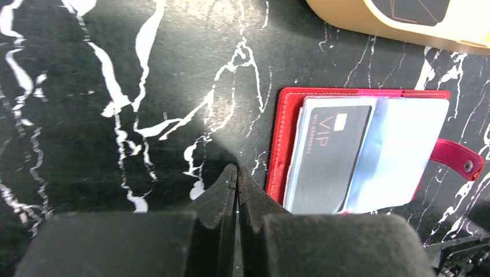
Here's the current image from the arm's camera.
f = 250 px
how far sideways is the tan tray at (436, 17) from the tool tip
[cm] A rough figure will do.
For the tan tray at (436, 17): 10 centimetres to the right.
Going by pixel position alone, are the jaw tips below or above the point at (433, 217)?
The jaw tips appear above the point at (433, 217) in the picture.
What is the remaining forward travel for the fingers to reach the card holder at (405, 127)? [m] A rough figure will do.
That'd be 0.04 metres.
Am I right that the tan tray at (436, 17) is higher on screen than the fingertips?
Yep.
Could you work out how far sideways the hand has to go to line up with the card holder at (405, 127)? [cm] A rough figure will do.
12 centimetres to the right.
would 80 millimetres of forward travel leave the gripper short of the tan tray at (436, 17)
nope
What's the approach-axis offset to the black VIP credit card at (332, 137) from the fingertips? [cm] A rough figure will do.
2 centimetres from the fingertips.
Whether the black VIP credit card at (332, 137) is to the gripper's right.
yep
